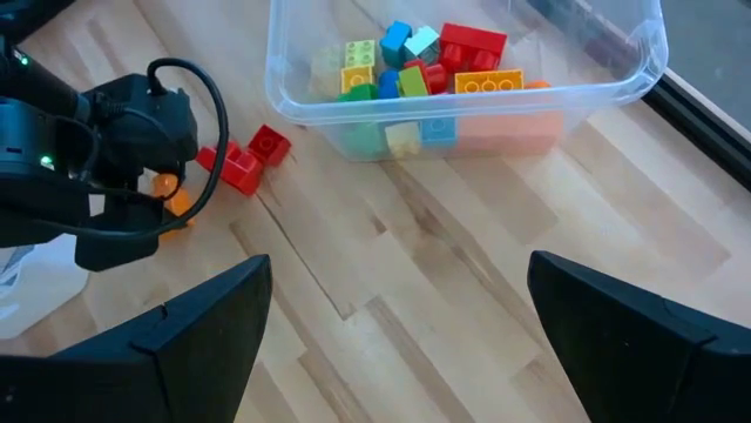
the red studded block at [270, 146] width across = 3.9 cm
shallower of the small blue block at [439, 136] and the red studded block at [270, 146] = the small blue block
